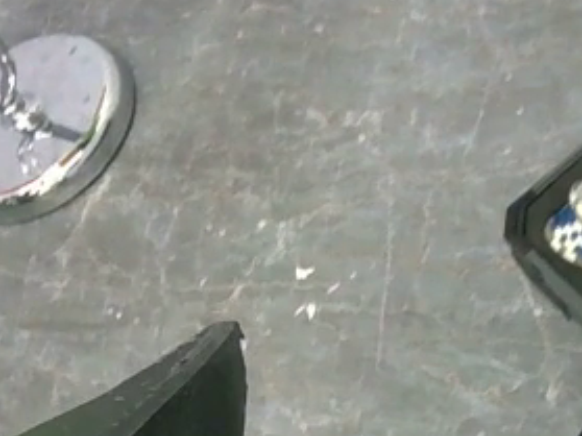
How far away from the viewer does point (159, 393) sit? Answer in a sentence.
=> The estimated depth of point (159, 393) from the camera is 0.112 m.
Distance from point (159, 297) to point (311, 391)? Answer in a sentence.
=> As the crow flies, point (311, 391) to point (159, 297) is 0.123 m.
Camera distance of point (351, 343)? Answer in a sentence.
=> From the lens, point (351, 343) is about 0.483 m away.
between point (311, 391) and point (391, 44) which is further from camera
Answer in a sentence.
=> Between point (391, 44) and point (311, 391), the one that lies farther from the camera is point (391, 44).
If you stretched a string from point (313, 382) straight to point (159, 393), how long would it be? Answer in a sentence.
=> The real-world distance between point (313, 382) and point (159, 393) is approximately 0.377 m.
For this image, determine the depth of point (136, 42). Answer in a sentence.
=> Point (136, 42) has a depth from the camera of 0.672 m.
